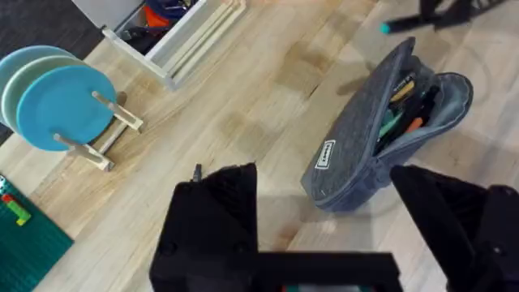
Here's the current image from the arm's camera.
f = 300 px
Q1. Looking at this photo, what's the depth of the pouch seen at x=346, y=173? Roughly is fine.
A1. In this image, the depth of the pouch seen at x=346, y=173 is roughly 31 centimeters.

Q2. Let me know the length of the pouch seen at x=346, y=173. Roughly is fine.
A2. A ruler laid along the pouch seen at x=346, y=173 would read about 23 centimeters.

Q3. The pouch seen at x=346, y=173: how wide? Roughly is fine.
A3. The estimated width of the pouch seen at x=346, y=173 is 9 centimeters.

